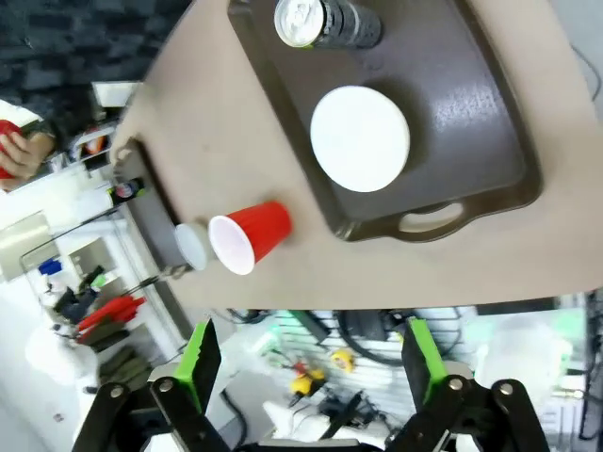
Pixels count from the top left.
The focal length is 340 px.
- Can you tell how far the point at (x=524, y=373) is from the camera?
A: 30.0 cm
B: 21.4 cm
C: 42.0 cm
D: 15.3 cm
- C
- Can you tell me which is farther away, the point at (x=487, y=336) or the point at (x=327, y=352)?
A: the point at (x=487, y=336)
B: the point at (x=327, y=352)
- B
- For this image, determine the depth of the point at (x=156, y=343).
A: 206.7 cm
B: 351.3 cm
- B
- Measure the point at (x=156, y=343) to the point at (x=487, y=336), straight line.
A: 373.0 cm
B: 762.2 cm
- A
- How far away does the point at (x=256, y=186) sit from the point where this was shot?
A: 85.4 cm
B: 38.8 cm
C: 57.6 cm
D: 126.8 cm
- C
